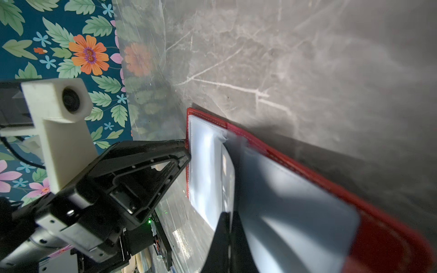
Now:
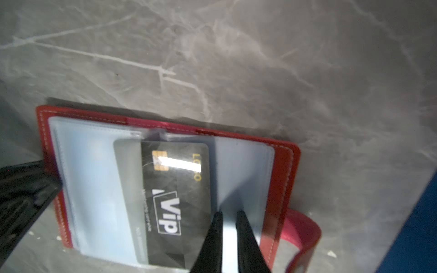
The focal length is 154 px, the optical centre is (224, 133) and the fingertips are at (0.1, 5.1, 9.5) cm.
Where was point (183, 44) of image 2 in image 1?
[279, 65]
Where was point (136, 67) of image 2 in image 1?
[240, 91]
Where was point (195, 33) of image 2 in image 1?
[292, 52]
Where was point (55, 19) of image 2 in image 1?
[202, 63]
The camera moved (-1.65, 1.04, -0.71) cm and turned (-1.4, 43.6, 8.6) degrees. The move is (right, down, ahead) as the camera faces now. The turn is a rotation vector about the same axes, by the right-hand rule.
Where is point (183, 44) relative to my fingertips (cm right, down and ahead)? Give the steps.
Same point in image 1: (279, 65)
Lens distortion: small
With the camera's turn undone = (279, 65) rotated by (1.4, -43.6, -8.6) degrees = (143, 58)
Disparity in x = 143 - 183 = -40 px
Pixels from centre = 143 - 224 = -81 px
Depth = (focal length × move right - pixels from centre × move ahead) / disparity = (154 × (-1.65) - (-81) × (-0.71)) / (-40) = (-254.1 - 57.51) / (-40) = -311.61 / (-40) = 7.8 cm
Right of the camera ≈ -2.1 cm
Down from the camera ≈ -4.2 cm
Offset = (right, down, depth) - fingertips = (-2.1, -4.2, 7.8) - (0.1, 5.1, 9.5) = (-2.2, -9.3, -1.7) cm
Is that point where the fingertips would close? no
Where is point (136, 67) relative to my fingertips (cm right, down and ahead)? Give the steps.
Same point in image 1: (240, 91)
Lens distortion: small
With the camera's turn undone = (240, 91) rotated by (1.4, -43.6, -8.6) degrees = (95, 83)
Disparity in x = 95 - 136 = -41 px
Pixels from centre = 95 - 224 = -129 px
Depth = (focal length × move right - pixels from centre × move ahead) / disparity = (154 × (-1.65) - (-129) × (-0.71)) / (-41) = (-254.1 - 91.59) / (-41) = -345.69 / (-41) = 8.4 cm
Right of the camera ≈ -4.9 cm
Down from the camera ≈ -3.4 cm
Offset = (right, down, depth) - fingertips = (-4.9, -3.4, 8.4) - (0.1, 5.1, 9.5) = (-5.0, -8.5, -1.1) cm
Is that point where the fingertips would close? no
